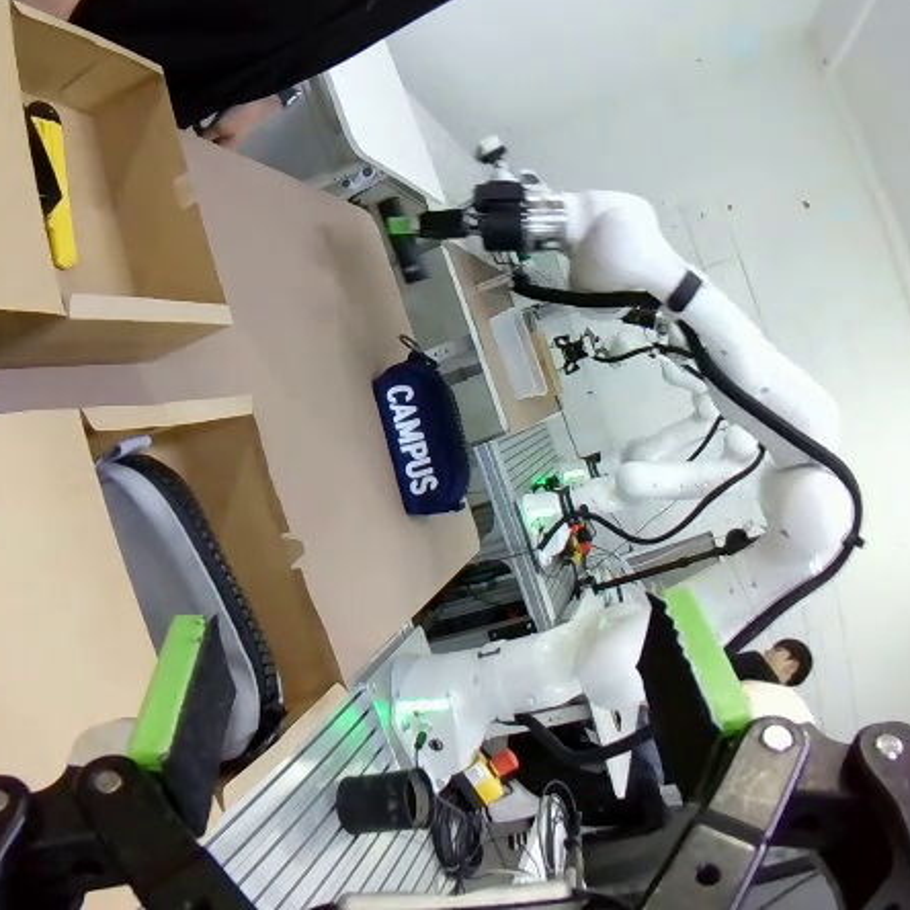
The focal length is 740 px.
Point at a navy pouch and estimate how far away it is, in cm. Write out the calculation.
Pixel: (415, 398)
Endpoints: (406, 361), (444, 510)
Span in pixels = √((444 - 406)² + (510 - 361)²) = 154 px
True span ≈ 21.1 cm
Distance = focal length × true span / span in pixels = 740 × 21.1 / 154 = 101.4 cm
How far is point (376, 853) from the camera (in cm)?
88.6
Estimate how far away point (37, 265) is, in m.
0.373
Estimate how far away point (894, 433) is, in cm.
280.0
